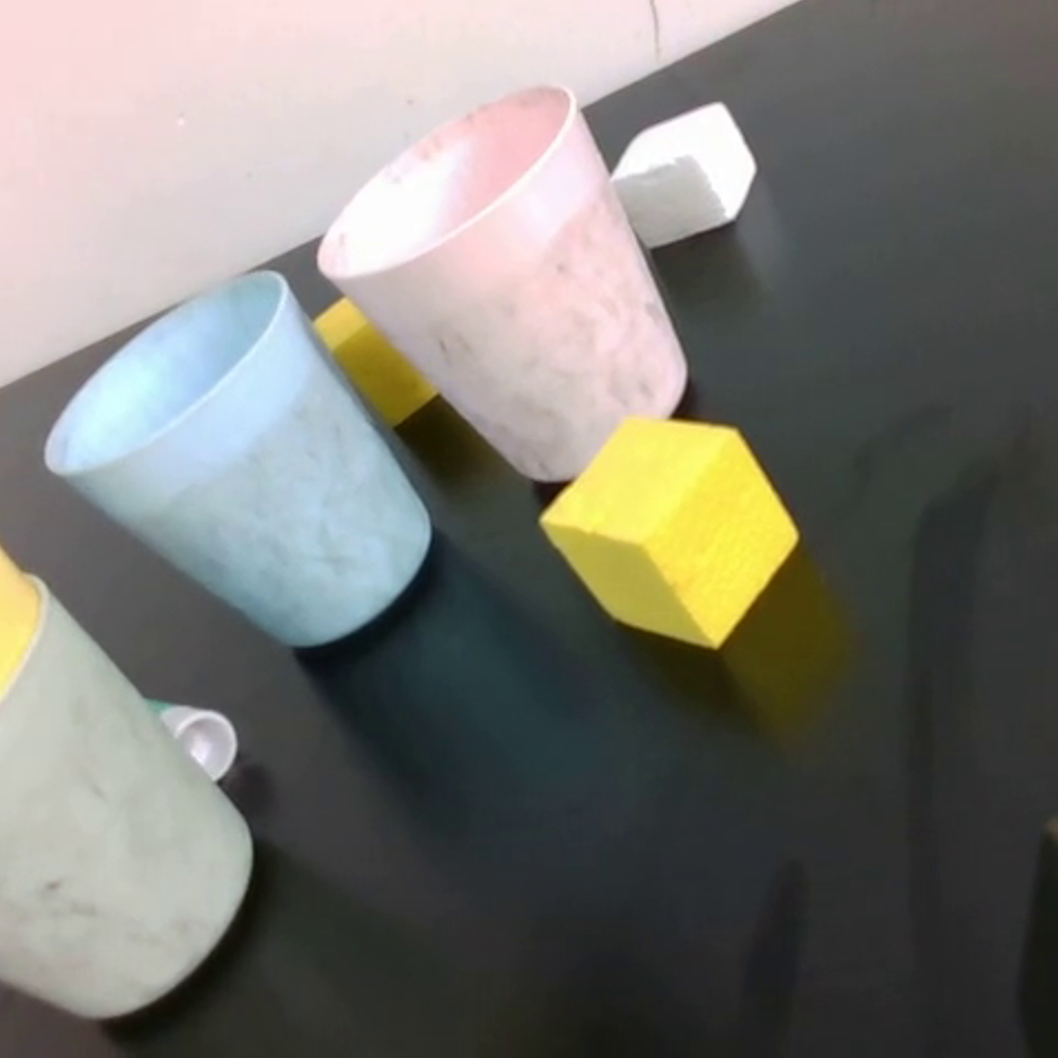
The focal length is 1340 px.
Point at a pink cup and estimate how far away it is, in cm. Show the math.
Location: (484, 249)
Edge pixels: (414, 363), (626, 224)
Size in pixels = √((626 − 414)² + (363 − 224)²) = 254 px
Real size ≈ 5.4 cm
Depth = focal length × real size ÷ size in pixels = 1340 × 5.4 ÷ 254 = 28.5 cm
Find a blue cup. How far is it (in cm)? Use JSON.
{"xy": [218, 438], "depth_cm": 26.5}
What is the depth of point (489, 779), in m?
0.26
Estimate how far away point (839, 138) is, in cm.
36.1
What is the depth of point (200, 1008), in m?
0.26
